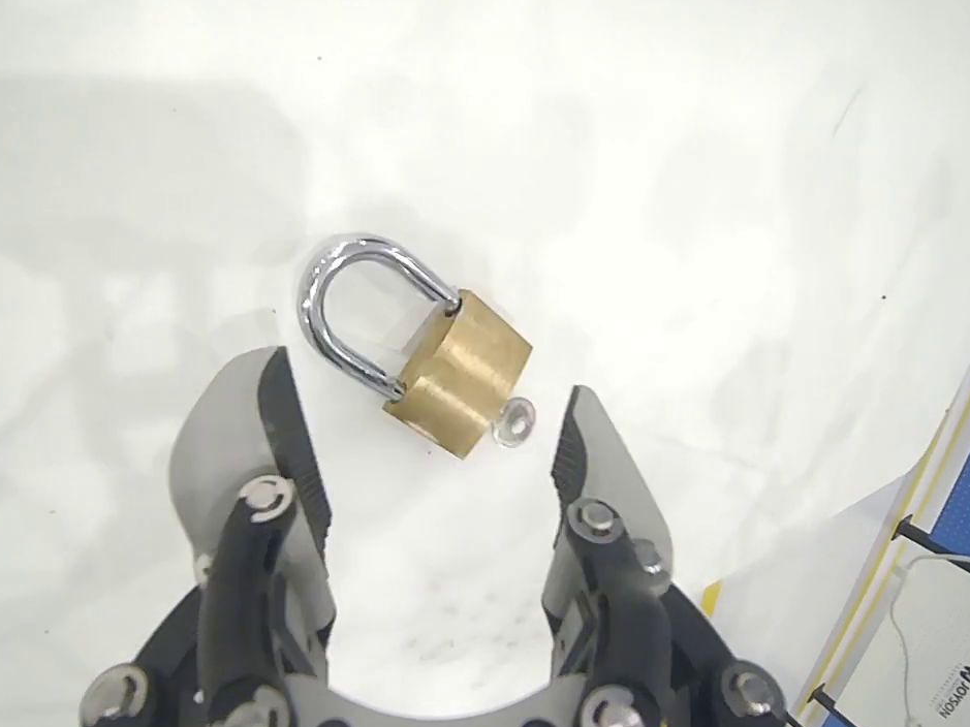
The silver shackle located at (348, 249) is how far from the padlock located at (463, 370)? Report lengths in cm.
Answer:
4.7 cm
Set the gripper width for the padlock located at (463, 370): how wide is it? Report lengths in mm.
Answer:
40 mm
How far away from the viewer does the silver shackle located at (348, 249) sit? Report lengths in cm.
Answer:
13.4 cm
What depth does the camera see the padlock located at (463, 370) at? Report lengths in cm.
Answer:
14.9 cm
